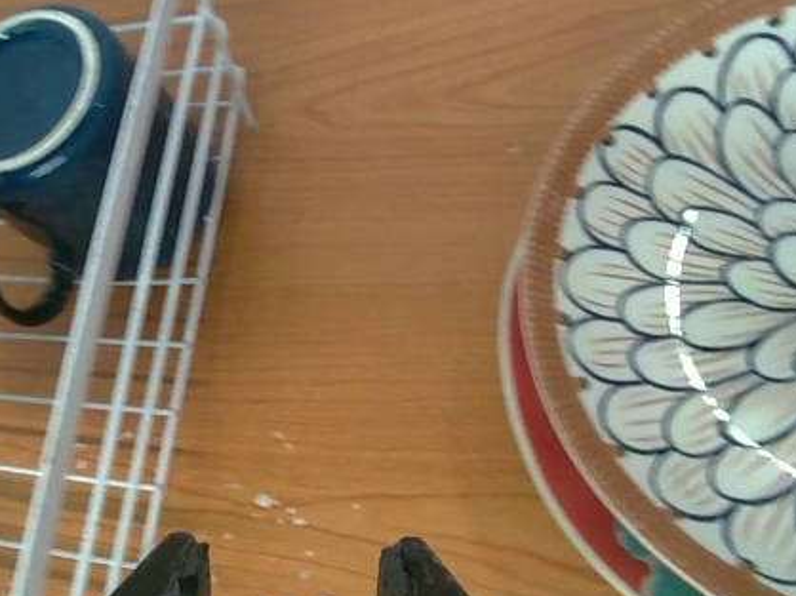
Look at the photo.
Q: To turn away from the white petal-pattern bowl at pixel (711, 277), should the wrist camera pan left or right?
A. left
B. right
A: A
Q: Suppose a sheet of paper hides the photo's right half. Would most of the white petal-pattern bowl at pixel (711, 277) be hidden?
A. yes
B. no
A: A
